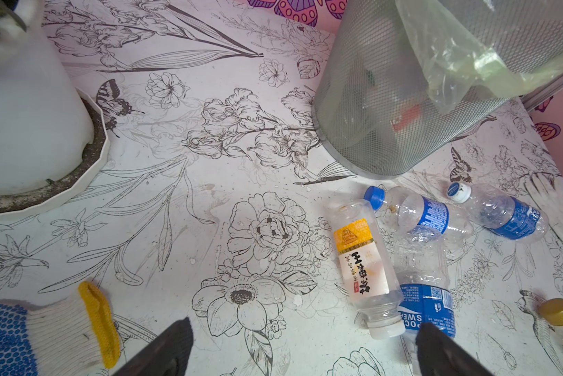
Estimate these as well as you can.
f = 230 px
Operator: Which side of the image, left or right, is nearer to the yellow-labelled bottle located at (368, 272)?
Robot: right
Operator: If the left half of the photo were blacked out, could you still see the yellow-labelled bottle located at (368, 272)?
Robot: yes
